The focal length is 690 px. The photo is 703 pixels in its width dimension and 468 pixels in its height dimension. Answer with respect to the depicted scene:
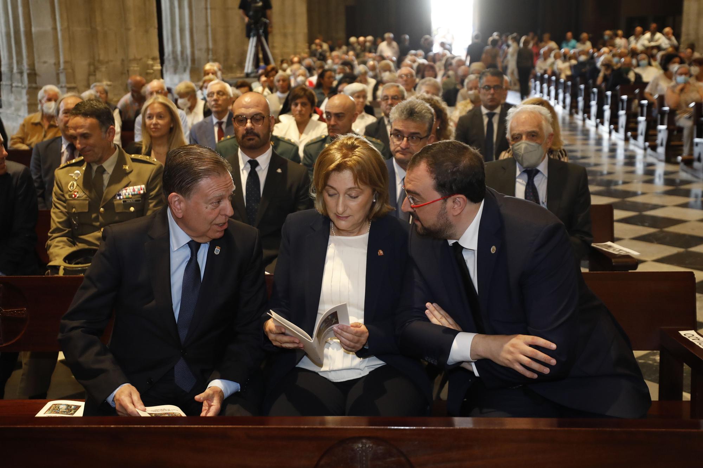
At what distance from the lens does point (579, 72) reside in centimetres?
2011

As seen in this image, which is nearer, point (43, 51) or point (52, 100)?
point (52, 100)

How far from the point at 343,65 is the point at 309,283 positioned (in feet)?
42.0

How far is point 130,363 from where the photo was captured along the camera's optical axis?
2.73 metres

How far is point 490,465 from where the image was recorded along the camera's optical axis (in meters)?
1.95

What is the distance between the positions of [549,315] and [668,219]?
6.19m

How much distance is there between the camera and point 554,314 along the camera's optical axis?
95.9 inches

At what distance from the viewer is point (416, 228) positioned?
8.83 feet

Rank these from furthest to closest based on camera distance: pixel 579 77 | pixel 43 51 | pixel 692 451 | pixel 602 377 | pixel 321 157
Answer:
pixel 579 77, pixel 43 51, pixel 321 157, pixel 602 377, pixel 692 451

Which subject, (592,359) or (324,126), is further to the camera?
(324,126)

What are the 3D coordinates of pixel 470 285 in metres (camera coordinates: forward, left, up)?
(2.63, -0.45, -0.20)

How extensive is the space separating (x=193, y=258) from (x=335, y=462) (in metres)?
1.14

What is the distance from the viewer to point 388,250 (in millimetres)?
2930

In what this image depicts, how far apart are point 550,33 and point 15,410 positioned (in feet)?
114

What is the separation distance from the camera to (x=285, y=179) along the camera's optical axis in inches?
174

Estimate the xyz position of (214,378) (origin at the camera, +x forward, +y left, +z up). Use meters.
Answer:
(2.72, 0.54, -0.57)

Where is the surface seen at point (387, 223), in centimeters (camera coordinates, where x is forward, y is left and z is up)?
(299, -16, 5)

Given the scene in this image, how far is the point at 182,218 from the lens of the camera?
2709 mm

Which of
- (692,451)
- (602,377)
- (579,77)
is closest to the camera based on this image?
(692,451)

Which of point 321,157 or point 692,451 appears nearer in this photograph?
point 692,451

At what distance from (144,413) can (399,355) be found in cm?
103

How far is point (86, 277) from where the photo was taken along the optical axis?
268 cm

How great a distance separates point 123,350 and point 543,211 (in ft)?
5.63
